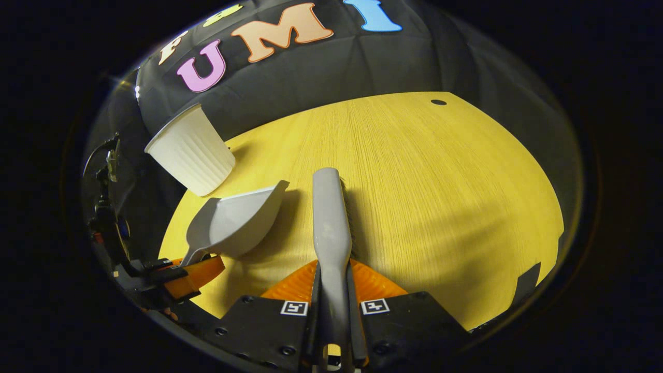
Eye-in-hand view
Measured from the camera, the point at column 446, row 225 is 0.181 m away.
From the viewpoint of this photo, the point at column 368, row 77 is 0.546 m away.
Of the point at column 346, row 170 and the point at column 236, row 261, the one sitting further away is the point at column 346, row 170.
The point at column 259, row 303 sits 0.066 m from the camera.
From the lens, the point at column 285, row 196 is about 0.298 m away.
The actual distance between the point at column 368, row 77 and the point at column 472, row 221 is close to 0.709 m.
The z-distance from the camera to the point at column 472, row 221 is 0.166 m.
